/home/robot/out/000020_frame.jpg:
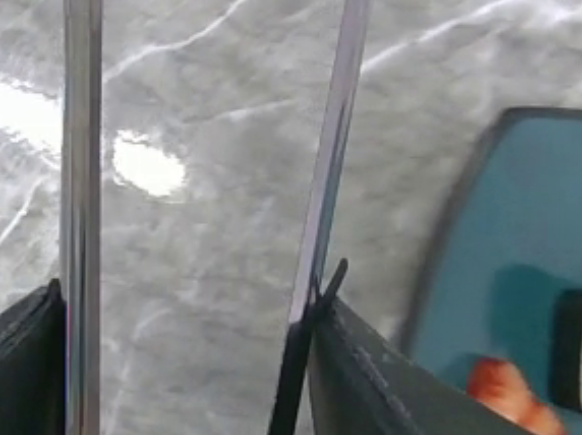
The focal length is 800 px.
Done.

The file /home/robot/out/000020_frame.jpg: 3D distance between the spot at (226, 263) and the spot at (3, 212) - 76 mm.
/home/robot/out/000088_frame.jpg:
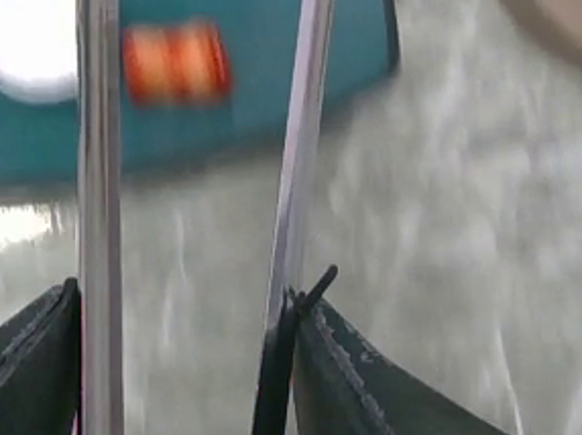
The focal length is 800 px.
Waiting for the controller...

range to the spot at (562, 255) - 302 mm.
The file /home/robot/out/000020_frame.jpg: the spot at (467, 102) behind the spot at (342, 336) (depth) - 169 mm.
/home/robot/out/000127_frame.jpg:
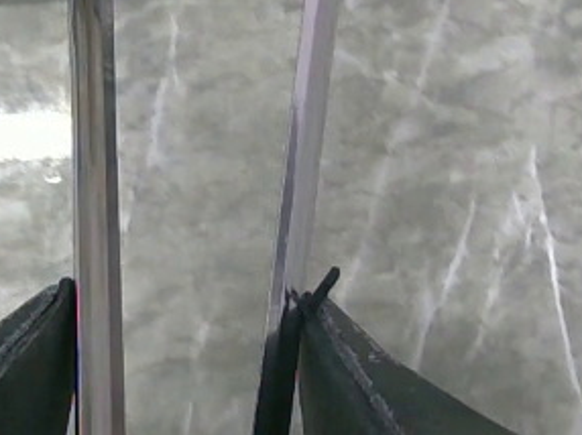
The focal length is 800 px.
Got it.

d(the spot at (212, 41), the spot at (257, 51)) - 14 mm.
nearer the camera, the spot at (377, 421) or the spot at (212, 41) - The spot at (377, 421).
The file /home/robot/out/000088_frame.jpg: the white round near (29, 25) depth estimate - 235 mm.
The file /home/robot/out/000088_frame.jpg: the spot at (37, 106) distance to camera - 247 mm.
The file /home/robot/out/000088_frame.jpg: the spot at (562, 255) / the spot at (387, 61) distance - 100 mm.
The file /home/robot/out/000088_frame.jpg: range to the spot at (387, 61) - 269 mm.
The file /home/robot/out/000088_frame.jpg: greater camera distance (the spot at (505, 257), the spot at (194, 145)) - The spot at (505, 257).
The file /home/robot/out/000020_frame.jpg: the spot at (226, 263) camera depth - 268 mm.
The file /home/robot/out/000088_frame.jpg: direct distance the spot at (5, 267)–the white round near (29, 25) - 78 mm.
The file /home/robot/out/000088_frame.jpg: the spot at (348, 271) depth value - 281 mm.
